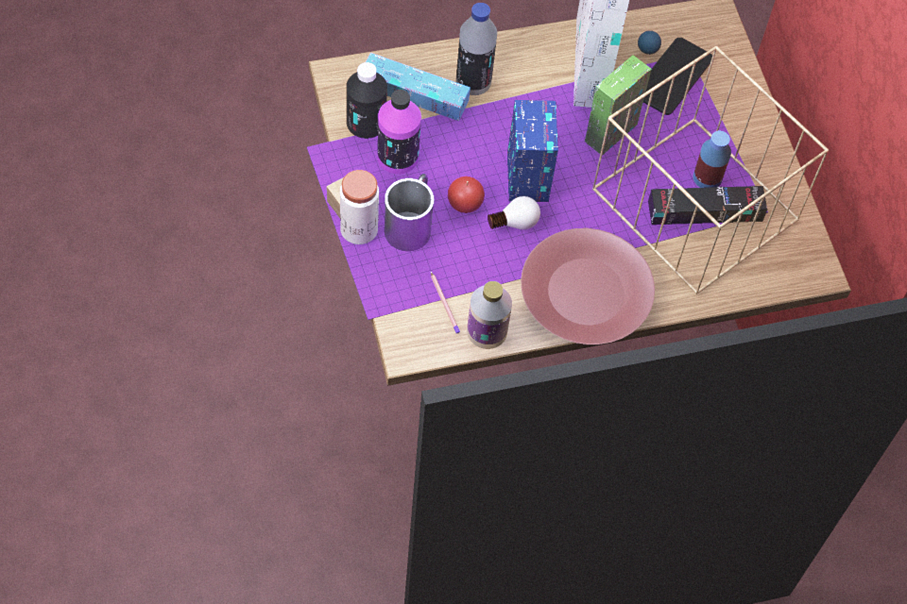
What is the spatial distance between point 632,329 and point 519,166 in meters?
0.32

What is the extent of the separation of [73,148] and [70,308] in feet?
1.35

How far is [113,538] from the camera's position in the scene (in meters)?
3.35

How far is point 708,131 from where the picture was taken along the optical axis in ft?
9.46

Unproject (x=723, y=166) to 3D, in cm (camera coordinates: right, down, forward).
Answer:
(44.2, -22.2, 277.5)

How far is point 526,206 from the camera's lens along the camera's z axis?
2732 mm

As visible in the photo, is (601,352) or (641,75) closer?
(641,75)

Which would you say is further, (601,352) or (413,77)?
(601,352)

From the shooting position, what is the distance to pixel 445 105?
2849 mm

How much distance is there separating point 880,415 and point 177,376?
153.4 centimetres

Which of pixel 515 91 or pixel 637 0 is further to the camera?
pixel 637 0

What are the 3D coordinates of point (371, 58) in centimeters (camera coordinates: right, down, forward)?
(-13.9, -41.5, 288.1)

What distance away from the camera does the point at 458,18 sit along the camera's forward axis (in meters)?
4.03

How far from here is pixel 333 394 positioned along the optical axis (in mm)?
3526

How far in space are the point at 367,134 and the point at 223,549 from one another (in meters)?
0.97

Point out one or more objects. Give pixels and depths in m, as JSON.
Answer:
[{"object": "phone", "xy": [669, 65], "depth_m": 2.945}, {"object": "bottle", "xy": [476, 51], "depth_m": 2.798}]

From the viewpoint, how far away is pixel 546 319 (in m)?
2.67

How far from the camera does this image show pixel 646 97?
290.9 centimetres
